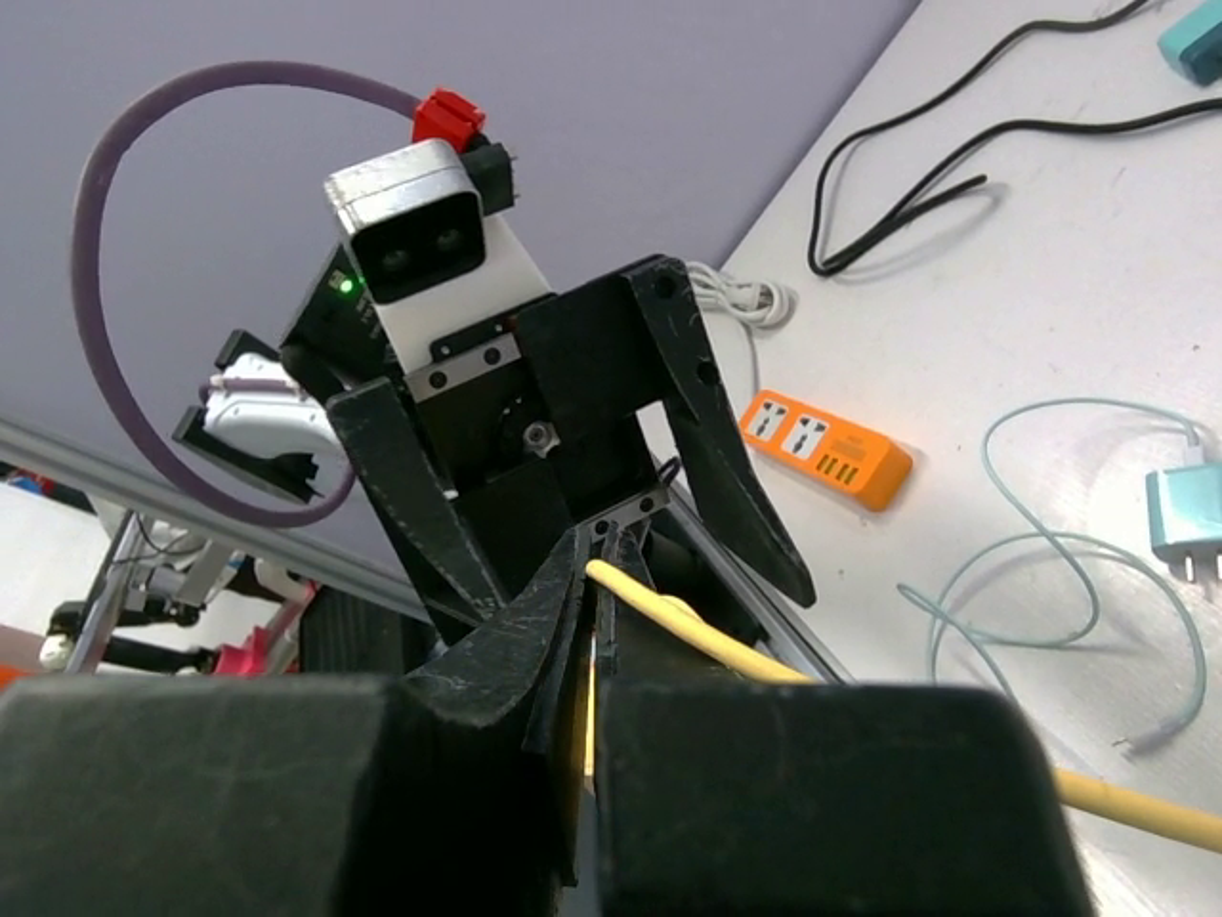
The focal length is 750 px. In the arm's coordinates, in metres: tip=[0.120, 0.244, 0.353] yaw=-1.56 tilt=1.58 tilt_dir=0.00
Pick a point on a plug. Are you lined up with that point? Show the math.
Plug: pixel (1180, 495)
Where the gripper would land, going straight down: (1199, 850)
Error right in the image ≈ 0.066 m, ignoring height (the point only appears left of the landing spot because of the viewpoint)
Error up in the image ≈ 0.146 m
Image right, in the arm's axes = (cos(yaw), sin(yaw)) = (cos(-1.56), sin(-1.56)) = (0.011, -1.000)
Image up, in the arm's axes = (-sin(yaw), cos(yaw)) = (1.000, 0.011)
Move = error right × image right + error up × image up = 0.066 × (0.011, -1.000) + 0.146 × (1.000, 0.011) = (0.147, -0.064) m
Goal = tip + move = (0.120, 0.244) + (0.147, -0.064) = (0.267, 0.180) m
Distance to move = √(0.147² + (-0.064)²) = 0.160 m
Lined up (within 0.02 m)? 0.160 ≥ 0.02, so no
